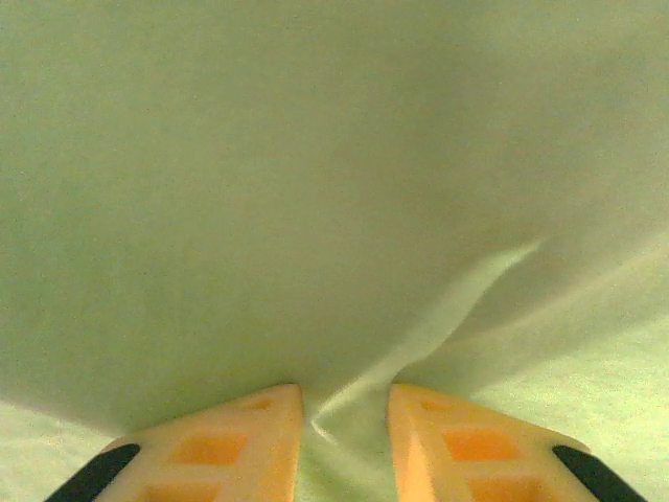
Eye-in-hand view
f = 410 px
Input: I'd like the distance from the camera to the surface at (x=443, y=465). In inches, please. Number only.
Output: 2.3
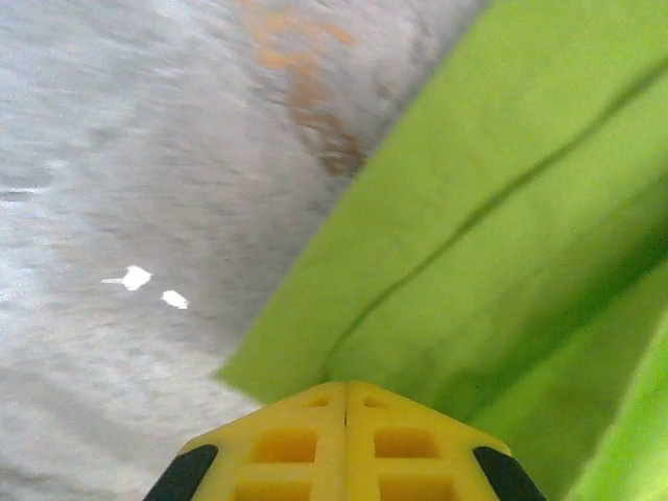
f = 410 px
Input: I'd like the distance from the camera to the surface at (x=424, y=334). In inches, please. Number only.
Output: 4.0
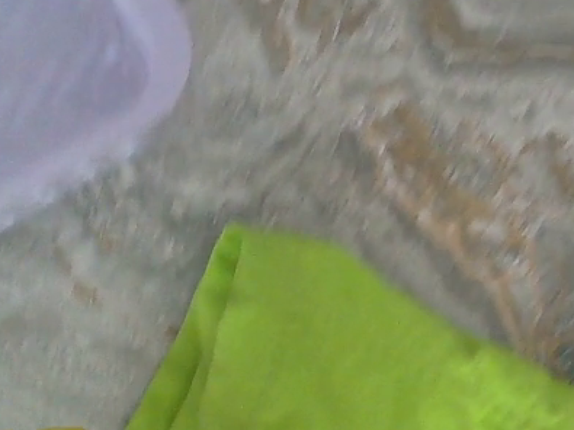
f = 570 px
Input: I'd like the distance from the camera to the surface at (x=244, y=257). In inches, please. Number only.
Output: 8.2
